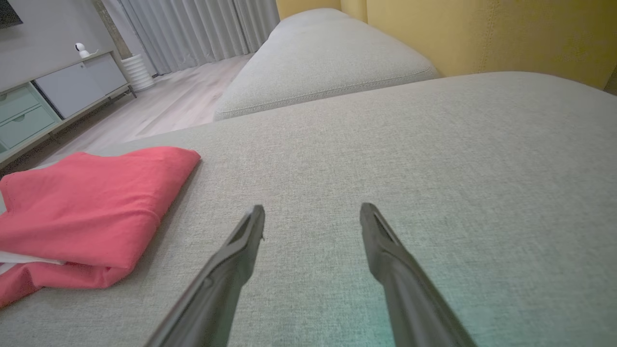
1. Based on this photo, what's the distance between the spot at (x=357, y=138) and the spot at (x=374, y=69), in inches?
Roughly 14.4 inches.
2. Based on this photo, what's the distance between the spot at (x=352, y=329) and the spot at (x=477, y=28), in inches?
Roughly 22.1 inches.
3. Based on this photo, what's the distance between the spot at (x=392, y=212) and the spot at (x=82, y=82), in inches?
Roughly 111.6 inches.
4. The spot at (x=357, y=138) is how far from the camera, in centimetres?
Roughly 24.0 centimetres from the viewpoint.
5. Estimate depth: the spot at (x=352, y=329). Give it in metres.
About 0.118 metres.
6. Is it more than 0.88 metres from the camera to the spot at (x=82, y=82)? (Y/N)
Y
